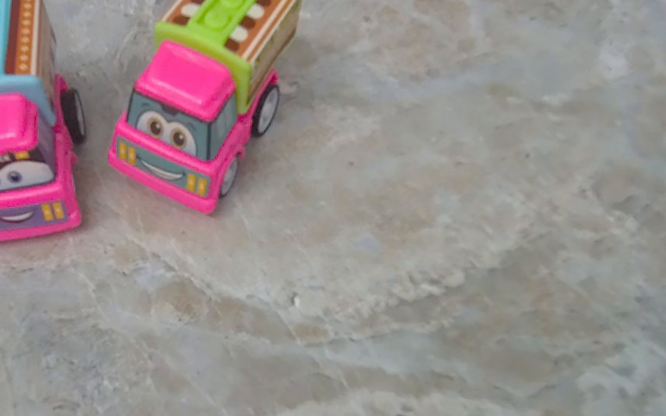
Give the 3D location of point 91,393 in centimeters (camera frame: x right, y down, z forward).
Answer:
(-5.1, 3.7, 11.3)

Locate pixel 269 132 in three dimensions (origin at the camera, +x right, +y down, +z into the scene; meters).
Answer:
(-0.018, -0.019, 0.162)

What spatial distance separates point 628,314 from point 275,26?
0.10 meters

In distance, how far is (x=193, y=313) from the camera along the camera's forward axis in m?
0.13

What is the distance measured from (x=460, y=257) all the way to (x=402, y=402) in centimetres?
3.7

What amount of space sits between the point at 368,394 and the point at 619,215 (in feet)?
0.24

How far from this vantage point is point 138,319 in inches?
4.93

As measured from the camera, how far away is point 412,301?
0.14 meters

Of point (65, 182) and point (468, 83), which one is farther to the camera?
point (468, 83)

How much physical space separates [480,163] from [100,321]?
101 mm

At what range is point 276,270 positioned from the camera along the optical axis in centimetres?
13.7

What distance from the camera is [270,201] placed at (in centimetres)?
14.8

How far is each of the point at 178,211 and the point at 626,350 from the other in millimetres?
100

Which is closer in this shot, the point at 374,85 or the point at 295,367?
the point at 295,367

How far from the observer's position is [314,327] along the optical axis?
0.426 ft

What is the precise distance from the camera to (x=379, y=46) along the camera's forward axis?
18.4 cm

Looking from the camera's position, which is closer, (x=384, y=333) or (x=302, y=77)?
(x=384, y=333)

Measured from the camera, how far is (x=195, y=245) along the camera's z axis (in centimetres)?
13.8

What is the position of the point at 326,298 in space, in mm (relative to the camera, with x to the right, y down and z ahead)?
(-2, 19, 134)

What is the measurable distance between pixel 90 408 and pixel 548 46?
0.503 feet

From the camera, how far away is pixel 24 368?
4.49 inches

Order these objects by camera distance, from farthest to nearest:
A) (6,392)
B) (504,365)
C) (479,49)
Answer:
(479,49)
(504,365)
(6,392)

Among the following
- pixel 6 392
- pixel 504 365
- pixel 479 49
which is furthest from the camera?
pixel 479 49
